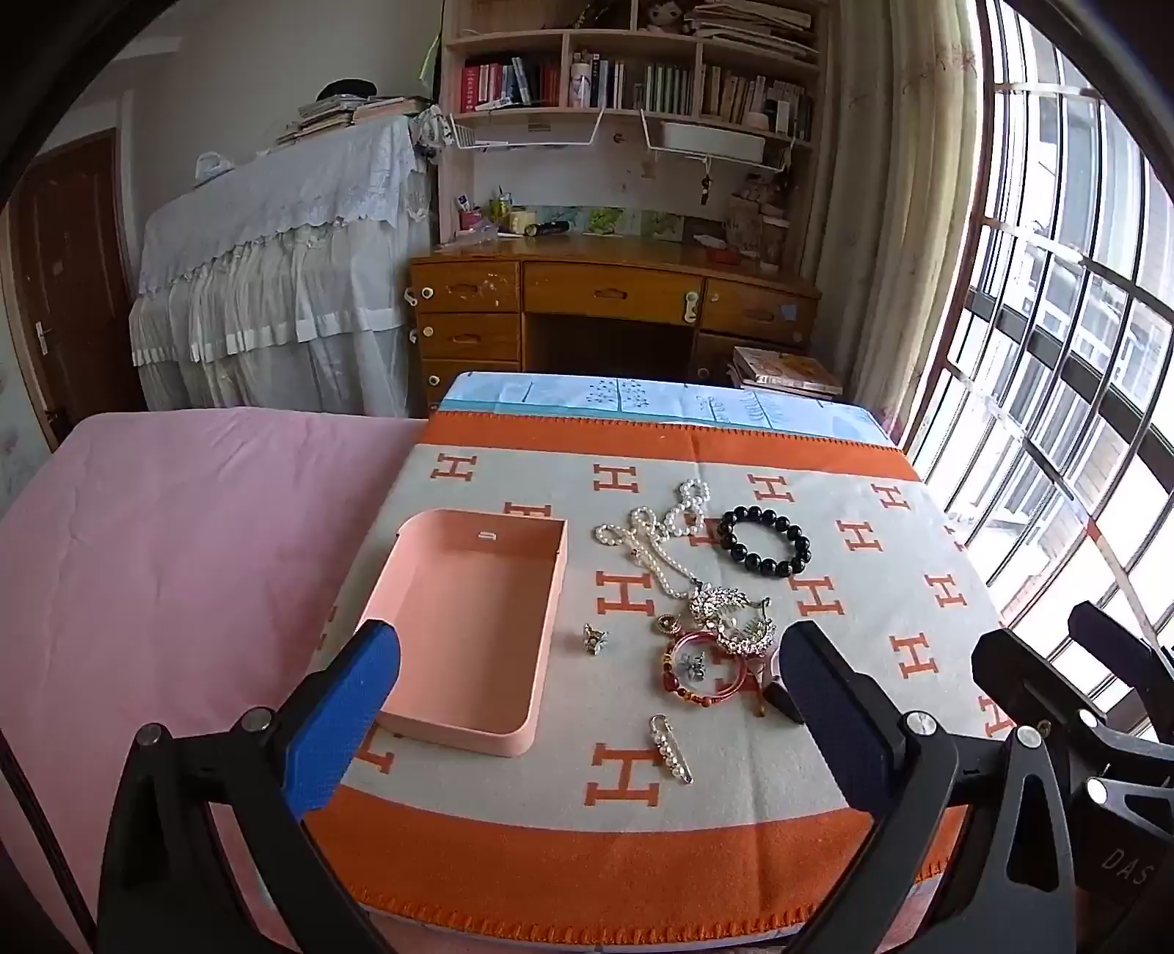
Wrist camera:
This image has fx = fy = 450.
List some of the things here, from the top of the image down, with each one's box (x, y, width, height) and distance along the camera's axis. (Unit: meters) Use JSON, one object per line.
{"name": "wooden desk", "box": [410, 236, 410, 173], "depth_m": 1.169}
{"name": "book", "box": [733, 346, 110, 51], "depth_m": 0.964}
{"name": "white pearl necklace", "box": [594, 478, 116, 122], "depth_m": 0.409}
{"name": "black bead bracelet", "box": [718, 506, 93, 72], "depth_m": 0.374}
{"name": "pink plastic tray", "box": [363, 509, 203, 248], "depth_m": 0.345}
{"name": "red beaded bracelet", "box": [662, 630, 86, 77], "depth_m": 0.290}

